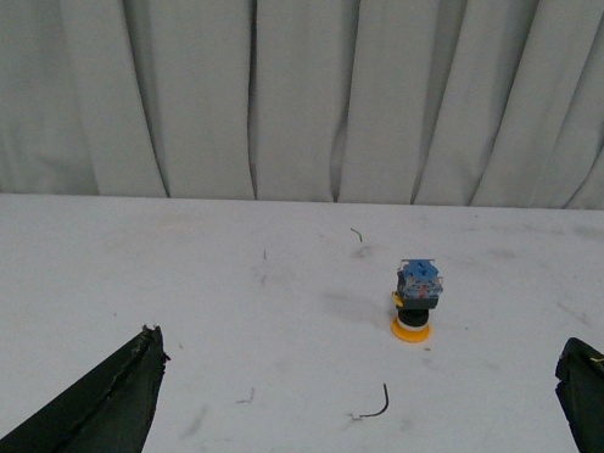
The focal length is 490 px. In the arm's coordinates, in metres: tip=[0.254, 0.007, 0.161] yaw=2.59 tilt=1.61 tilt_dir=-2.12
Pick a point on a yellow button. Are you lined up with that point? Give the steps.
Yellow button: at (415, 300)
Going straight down, the gripper lands: below the picture
Gap right in the picture: about 0.092 m
Gap up in the picture: about 0.281 m
Picture right, in the arm's axes = (cos(yaw), sin(yaw)) = (cos(2.59), sin(2.59)) = (-0.852, 0.524)
Picture up, in the arm's axes = (-sin(yaw), cos(yaw)) = (-0.524, -0.852)
Move = gap right * picture right + gap up * picture up = 0.092 * (-0.852, 0.524) + 0.281 * (-0.524, -0.852) = (-0.226, -0.191) m
Target = tip + move = (0.254, 0.007) + (-0.226, -0.191) = (0.028, -0.184) m
Distance to move = sqrt((-0.226)^2 + (-0.191)^2) = 0.296 m
Lined up (within 0.02 m)? 0.296 >= 0.02, so no
